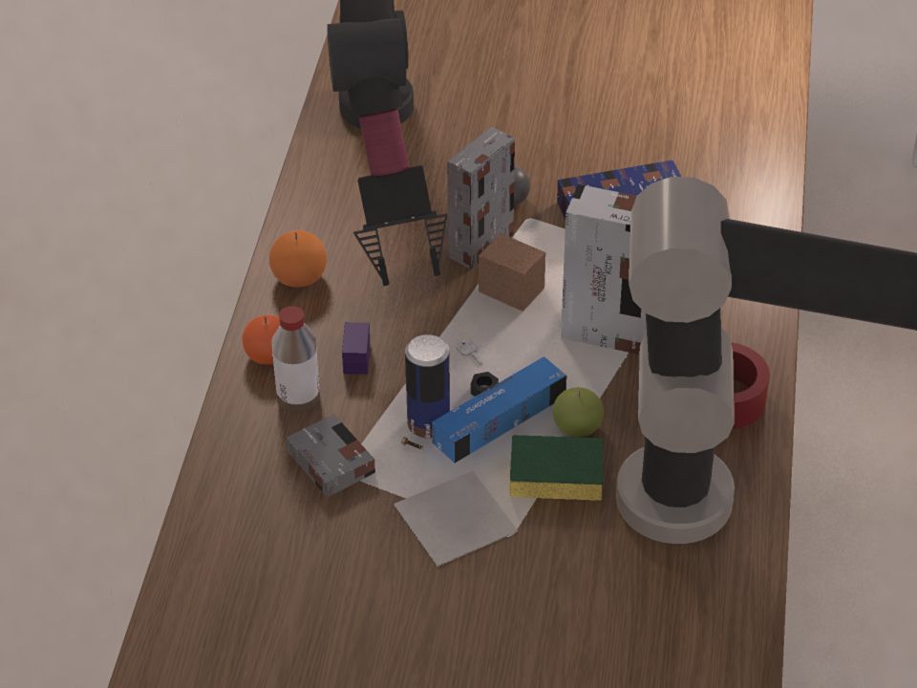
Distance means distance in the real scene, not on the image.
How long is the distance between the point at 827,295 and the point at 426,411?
1.827 feet

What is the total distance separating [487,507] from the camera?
2.399 m

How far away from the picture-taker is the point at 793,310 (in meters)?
2.644

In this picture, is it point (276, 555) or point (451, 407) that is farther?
point (451, 407)

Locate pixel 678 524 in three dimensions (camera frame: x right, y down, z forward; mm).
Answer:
(255, 209, 2337)

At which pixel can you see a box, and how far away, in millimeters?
(498,409), 2463 millimeters

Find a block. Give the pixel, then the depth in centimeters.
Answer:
[355,348], 254.3 centimeters

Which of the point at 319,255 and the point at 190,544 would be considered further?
the point at 319,255

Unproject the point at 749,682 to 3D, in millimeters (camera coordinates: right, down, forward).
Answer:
(320, 372, 2219)

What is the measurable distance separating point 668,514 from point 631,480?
66 mm

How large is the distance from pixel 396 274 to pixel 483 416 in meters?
0.323

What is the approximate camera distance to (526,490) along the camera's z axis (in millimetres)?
2402

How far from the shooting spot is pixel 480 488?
2420mm

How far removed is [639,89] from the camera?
2985mm

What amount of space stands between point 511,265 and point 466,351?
128 mm

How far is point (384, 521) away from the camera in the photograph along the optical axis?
238.8cm

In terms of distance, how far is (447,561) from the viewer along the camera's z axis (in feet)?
7.681

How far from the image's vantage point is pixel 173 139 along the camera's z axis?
4.335m

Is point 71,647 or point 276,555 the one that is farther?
point 71,647
